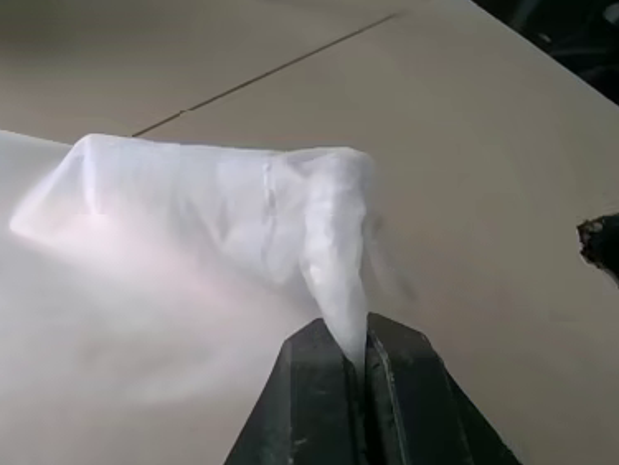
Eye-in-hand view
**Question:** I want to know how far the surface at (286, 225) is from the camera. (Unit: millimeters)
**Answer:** Approximately 106 millimeters.

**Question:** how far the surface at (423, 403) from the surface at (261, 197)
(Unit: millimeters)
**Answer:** Approximately 53 millimeters.

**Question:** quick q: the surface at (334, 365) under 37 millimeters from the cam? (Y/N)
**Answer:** N.

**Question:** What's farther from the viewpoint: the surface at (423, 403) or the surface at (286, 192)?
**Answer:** The surface at (286, 192).

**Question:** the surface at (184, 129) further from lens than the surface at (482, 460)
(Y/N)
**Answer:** Y.

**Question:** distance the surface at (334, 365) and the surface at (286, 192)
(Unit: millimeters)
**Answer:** Approximately 40 millimeters.

